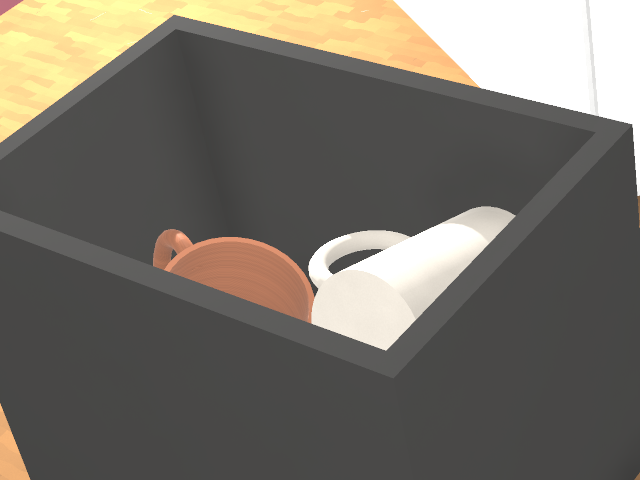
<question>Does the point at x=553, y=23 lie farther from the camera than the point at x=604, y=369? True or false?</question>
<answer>true</answer>
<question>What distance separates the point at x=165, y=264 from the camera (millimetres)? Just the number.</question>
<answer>897</answer>
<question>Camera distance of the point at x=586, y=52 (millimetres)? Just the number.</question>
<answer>1023</answer>
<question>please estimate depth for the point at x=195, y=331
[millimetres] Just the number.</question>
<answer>737</answer>
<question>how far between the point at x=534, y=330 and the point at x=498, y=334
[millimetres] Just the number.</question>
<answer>33</answer>
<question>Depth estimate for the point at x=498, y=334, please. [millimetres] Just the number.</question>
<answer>723</answer>
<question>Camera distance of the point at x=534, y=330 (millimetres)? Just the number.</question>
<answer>750</answer>
